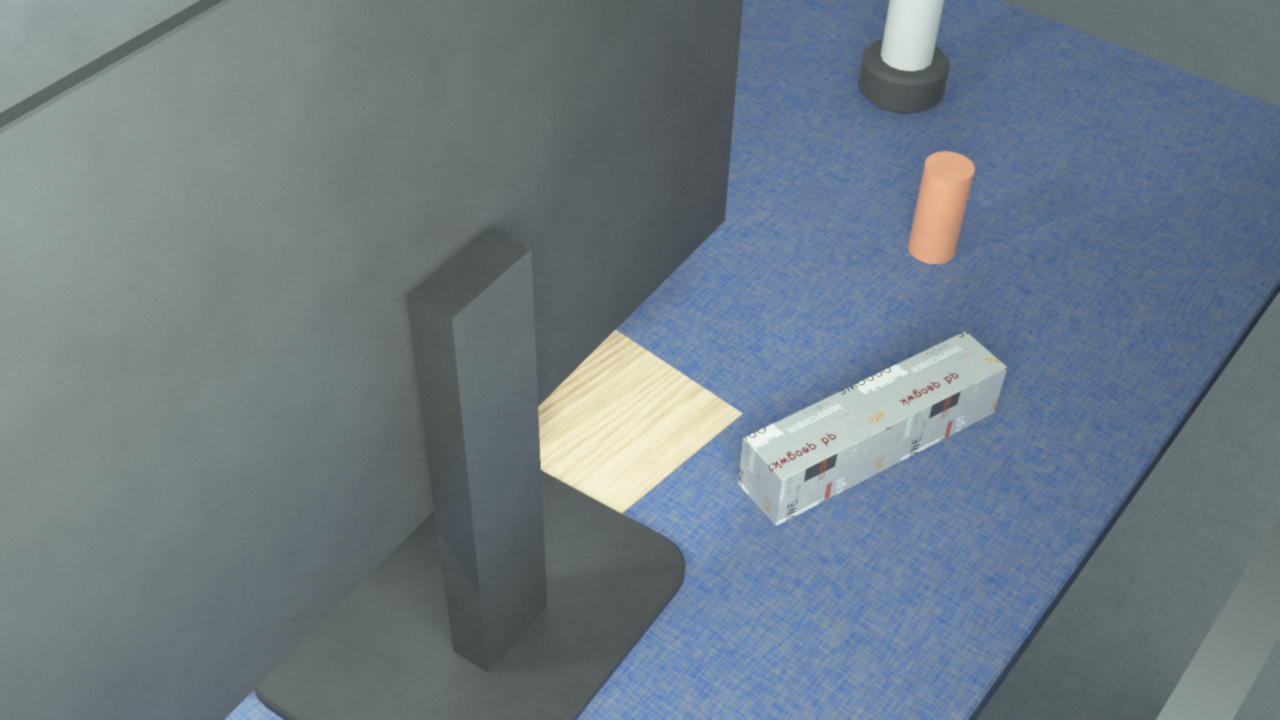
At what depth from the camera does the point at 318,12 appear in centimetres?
47.0

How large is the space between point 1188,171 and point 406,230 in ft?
2.585

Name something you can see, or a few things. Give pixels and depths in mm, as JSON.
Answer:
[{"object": "box", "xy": [869, 427], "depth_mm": 857}]

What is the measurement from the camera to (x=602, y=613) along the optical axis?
796 mm

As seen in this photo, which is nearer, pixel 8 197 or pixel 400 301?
pixel 8 197

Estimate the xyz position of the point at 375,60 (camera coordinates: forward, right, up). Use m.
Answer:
(0.507, -0.097, 0.110)

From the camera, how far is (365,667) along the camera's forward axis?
0.767 m

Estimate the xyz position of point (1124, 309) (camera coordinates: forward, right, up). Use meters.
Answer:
(1.007, 0.354, 0.037)

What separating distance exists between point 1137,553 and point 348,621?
4.480 ft

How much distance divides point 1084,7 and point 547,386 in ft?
8.065

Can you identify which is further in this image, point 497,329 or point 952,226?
point 952,226

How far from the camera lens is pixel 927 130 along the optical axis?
3.810 feet

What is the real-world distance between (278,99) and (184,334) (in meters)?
0.088

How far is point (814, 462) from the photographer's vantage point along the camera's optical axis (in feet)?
2.743

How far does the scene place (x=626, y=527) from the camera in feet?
2.759

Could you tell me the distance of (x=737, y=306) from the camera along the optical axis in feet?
3.283

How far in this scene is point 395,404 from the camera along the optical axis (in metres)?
0.617
